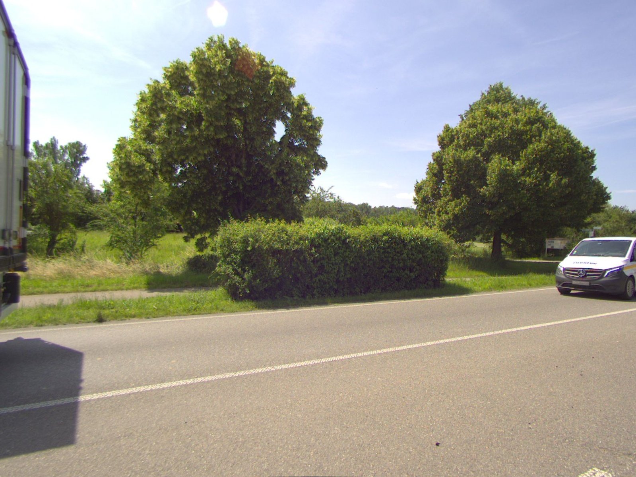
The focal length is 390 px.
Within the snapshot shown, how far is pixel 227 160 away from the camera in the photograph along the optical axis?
15369 millimetres

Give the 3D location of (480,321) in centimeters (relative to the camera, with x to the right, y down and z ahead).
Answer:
(311, 153, 752)

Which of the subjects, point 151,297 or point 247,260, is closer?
point 151,297

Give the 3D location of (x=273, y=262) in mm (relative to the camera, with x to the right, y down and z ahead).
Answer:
(-1132, 586, 9836)

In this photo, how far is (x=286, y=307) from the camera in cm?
864

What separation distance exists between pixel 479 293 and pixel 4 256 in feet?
36.3

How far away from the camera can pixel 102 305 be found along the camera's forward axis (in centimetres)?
840

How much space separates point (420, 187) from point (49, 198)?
85.8ft

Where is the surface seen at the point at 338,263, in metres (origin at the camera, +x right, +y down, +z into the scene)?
(0.56, 0.67, 10.87)

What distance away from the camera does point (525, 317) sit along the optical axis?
307 inches

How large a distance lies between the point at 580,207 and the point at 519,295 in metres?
13.1

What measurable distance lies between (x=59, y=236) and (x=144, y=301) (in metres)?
4.47

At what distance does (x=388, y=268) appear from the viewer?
12.3 metres

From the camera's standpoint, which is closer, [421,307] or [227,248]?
[421,307]

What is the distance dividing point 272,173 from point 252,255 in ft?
19.1

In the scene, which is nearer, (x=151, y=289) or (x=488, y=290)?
(x=151, y=289)

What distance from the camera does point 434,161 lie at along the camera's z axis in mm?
26543

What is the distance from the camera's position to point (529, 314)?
8.34 meters

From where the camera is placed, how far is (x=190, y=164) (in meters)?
14.4

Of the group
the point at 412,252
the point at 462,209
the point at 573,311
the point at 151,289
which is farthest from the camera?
the point at 462,209

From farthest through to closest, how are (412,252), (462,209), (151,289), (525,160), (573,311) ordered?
(525,160) > (462,209) > (412,252) > (151,289) > (573,311)

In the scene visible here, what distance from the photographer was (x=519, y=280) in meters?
15.4

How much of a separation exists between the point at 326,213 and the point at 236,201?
13558 millimetres
